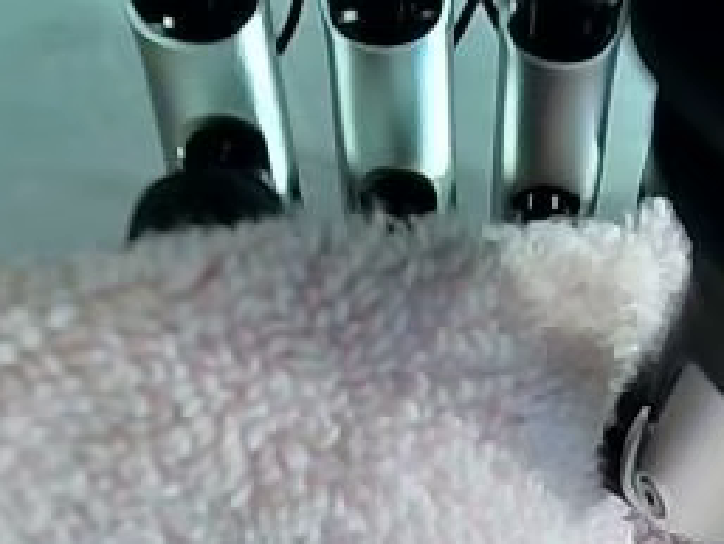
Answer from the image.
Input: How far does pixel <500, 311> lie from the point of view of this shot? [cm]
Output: 9.4
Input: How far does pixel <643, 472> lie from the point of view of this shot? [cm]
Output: 8.2
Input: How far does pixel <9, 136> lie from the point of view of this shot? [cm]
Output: 15.4
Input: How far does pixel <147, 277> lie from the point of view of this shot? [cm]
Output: 10.9
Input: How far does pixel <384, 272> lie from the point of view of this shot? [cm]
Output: 10.0
